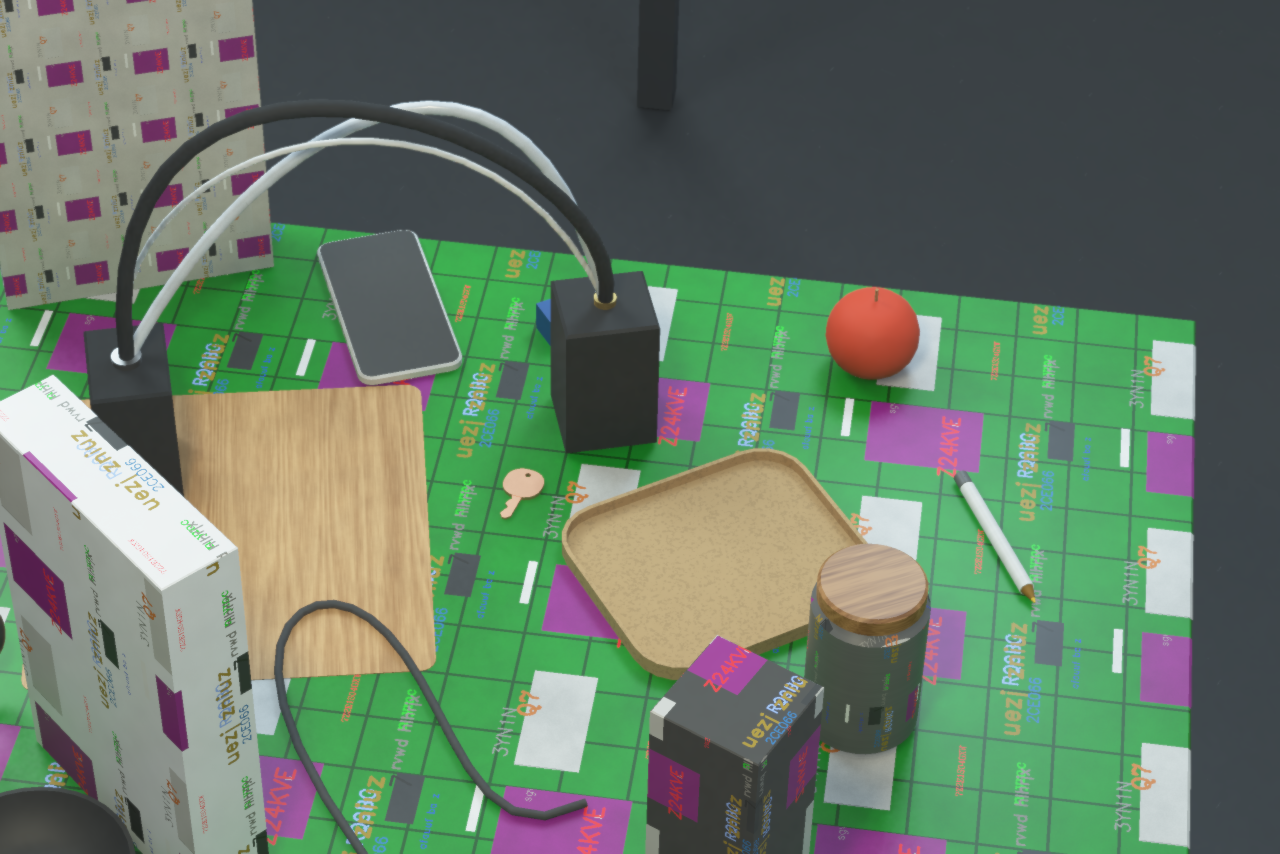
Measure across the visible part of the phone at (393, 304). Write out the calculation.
True span ≈ 7.7 cm
Edge pixels: (340, 323), (437, 290)
Apparent span = sqrt((437 - 340)^2 + (323 - 290)^2) = 102 px
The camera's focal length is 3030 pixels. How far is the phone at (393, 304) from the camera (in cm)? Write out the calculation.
Depth = focal length * true span / apparent span = 3030 * 7.7 / 102 = 228.7 cm
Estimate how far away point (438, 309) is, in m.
2.22
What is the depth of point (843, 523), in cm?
206.9
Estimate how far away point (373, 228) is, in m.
3.48
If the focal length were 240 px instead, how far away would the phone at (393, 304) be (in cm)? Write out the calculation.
Depth = focal length * true span / apparent span = 240 * 7.7 / 102 = 18.1 cm
